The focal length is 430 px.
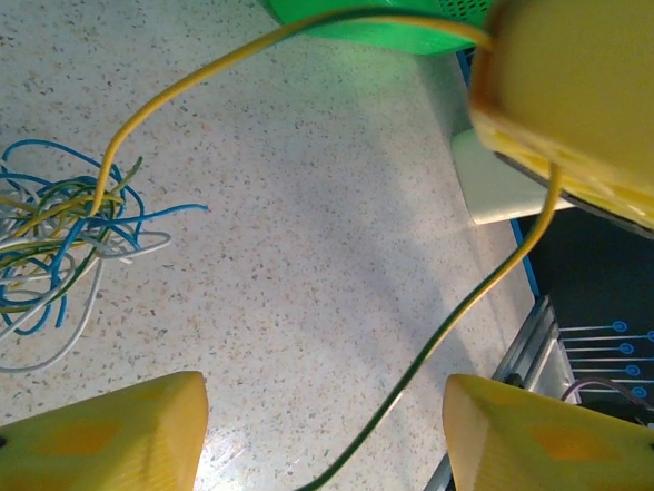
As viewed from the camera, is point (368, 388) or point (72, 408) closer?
point (72, 408)

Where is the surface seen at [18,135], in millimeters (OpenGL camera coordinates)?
(-142, 51, -193)

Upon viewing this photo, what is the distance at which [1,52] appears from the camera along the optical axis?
0.635 feet

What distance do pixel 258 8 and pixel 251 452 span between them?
313mm

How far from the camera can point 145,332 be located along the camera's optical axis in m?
0.22

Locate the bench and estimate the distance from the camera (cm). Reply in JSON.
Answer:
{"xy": [330, 193], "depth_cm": 35.1}

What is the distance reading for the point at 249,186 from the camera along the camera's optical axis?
0.29 metres

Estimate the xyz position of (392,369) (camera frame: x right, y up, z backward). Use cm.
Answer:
(5.5, -10.4, -36.7)

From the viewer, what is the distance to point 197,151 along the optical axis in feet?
0.86

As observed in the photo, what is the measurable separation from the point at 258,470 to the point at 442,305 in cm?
26.2

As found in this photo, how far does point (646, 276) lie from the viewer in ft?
2.03

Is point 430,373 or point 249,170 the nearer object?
point 249,170

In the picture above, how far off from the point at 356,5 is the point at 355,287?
20.6 cm

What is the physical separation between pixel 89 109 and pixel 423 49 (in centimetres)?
37.7

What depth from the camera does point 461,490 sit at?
0.285ft

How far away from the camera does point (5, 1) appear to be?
19.8 cm

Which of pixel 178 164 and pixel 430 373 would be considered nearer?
pixel 178 164

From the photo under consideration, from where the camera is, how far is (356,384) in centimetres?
33.0
